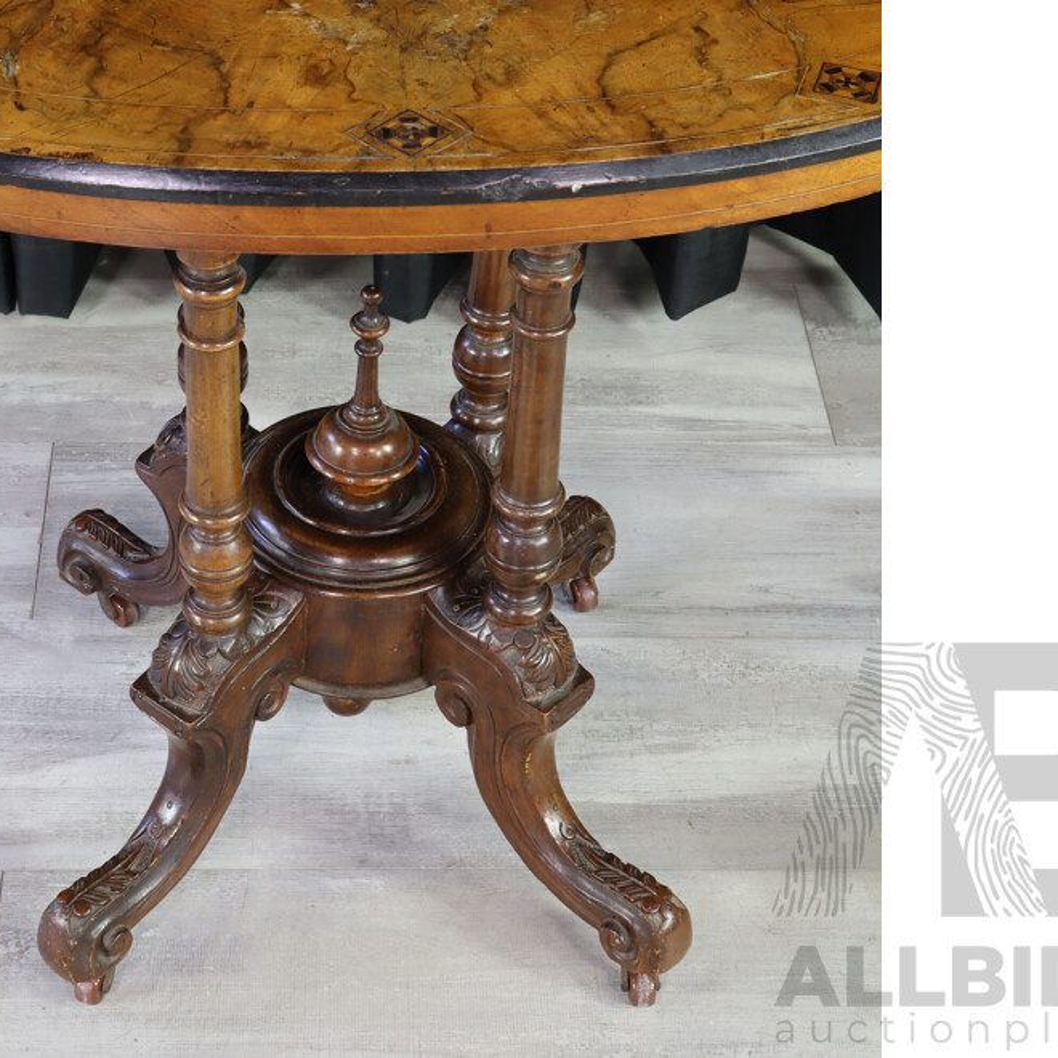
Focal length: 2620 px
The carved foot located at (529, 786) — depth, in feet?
Seen from the camera, the carved foot located at (529, 786) lies at a depth of 7.2 feet.

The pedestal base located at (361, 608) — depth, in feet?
Seen from the camera, the pedestal base located at (361, 608) lies at a depth of 7.2 feet.

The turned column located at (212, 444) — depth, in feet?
Seen from the camera, the turned column located at (212, 444) lies at a depth of 6.6 feet.

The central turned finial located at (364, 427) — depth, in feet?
Seen from the camera, the central turned finial located at (364, 427) lies at a depth of 7.3 feet.

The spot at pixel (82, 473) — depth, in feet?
Seen from the camera, the spot at pixel (82, 473) lies at a depth of 9.0 feet.

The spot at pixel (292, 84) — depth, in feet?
Seen from the camera, the spot at pixel (292, 84) lies at a depth of 5.7 feet.

